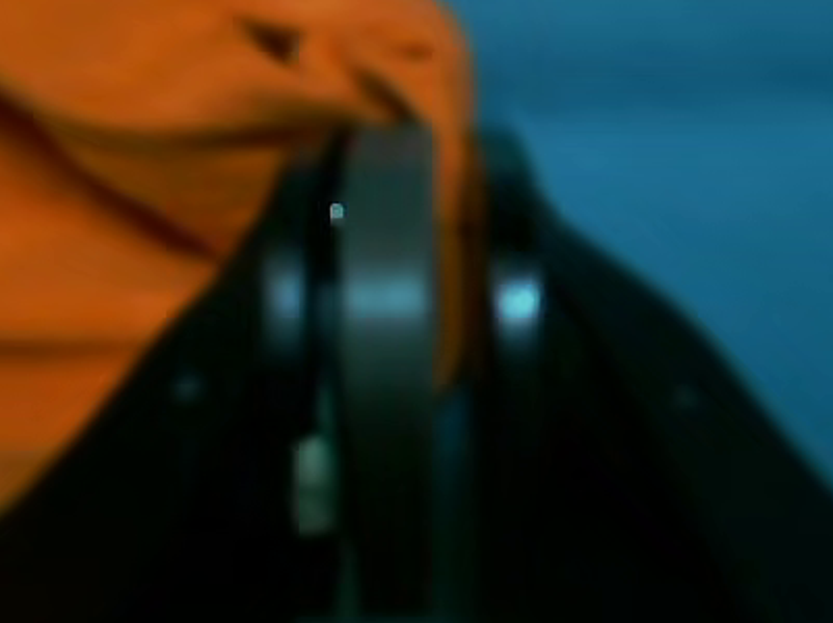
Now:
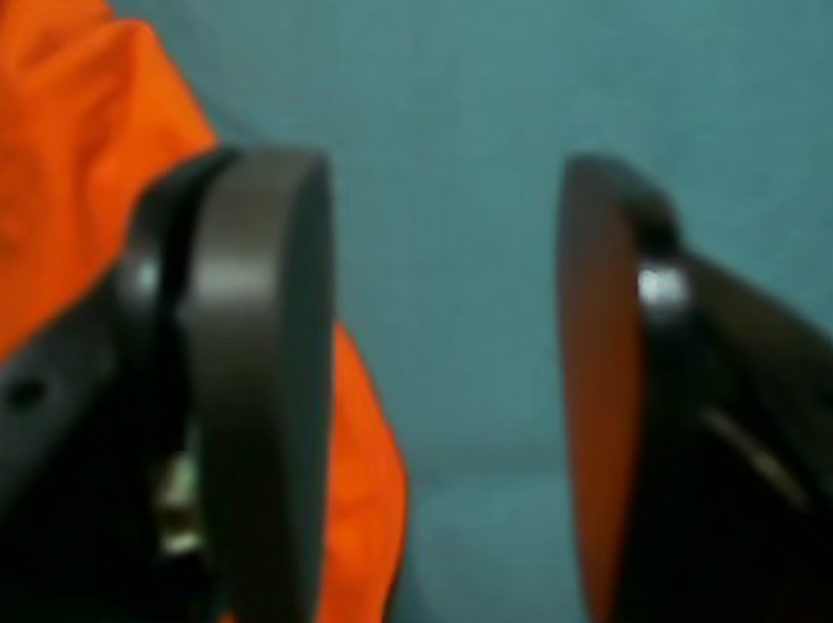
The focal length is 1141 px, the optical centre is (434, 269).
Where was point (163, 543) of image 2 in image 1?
on the gripper
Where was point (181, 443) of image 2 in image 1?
on the gripper
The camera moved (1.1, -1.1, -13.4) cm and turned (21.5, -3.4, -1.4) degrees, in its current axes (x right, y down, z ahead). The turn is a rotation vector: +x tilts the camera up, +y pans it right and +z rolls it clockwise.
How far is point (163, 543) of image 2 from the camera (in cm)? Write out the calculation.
Match in image 1: it moves with the camera, so can't triangulate
Estimated depth ≈ 8.9 cm
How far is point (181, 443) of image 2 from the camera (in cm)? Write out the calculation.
Match in image 1: it moves with the camera, so can't triangulate
Estimated depth ≈ 8.7 cm
